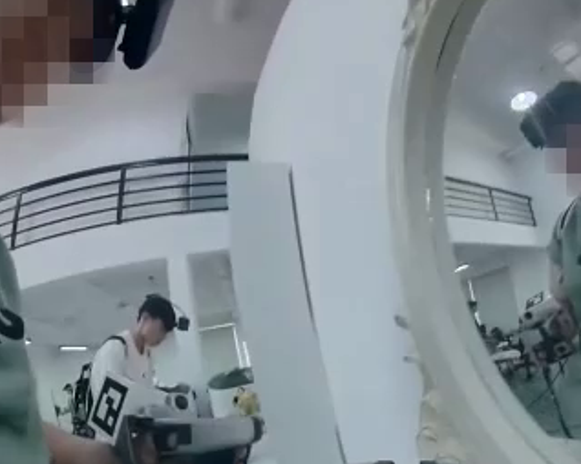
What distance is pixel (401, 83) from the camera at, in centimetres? Approximately 33 cm.
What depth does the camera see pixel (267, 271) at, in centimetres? Approximately 101 cm.
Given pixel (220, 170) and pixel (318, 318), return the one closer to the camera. Pixel (318, 318).
